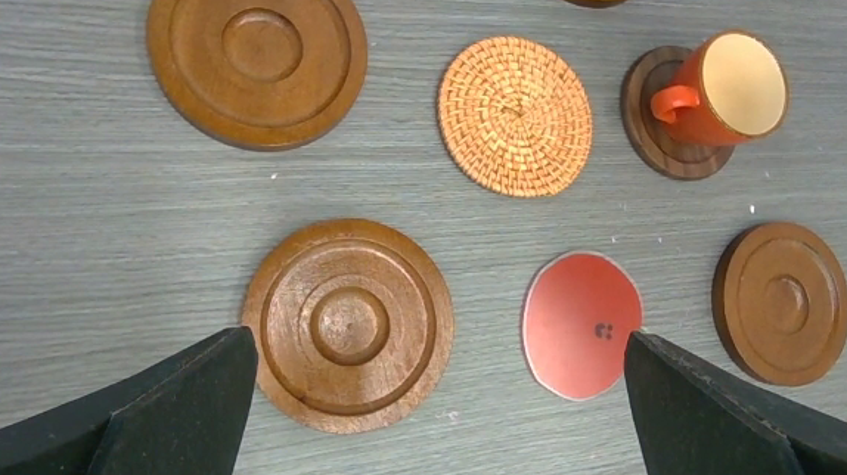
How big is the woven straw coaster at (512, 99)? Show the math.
Real size ≈ 9.6 cm
Edges: (514, 37), (514, 195)
Size in pixels = 195 - 37 = 158 px
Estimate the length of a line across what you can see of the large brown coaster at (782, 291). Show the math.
Real size ≈ 10.6 cm
Edges: (781, 223), (781, 384)
Size in pixels = 384 - 223 = 161 px
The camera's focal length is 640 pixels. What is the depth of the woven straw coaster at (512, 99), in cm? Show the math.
Depth = focal length * real size / size in pixels = 640 * 9.6 / 158 = 38.9 cm
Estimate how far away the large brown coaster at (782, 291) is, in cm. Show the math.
Depth = focal length * real size / size in pixels = 640 * 10.6 / 161 = 42.1 cm
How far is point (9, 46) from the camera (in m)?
0.297
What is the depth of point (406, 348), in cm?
33.6
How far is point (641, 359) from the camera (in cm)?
13.5
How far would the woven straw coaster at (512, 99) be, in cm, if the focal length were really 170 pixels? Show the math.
Depth = focal length * real size / size in pixels = 170 * 9.6 / 158 = 10.3 cm
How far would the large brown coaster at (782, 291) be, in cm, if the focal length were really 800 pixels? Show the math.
Depth = focal length * real size / size in pixels = 800 * 10.6 / 161 = 52.7 cm
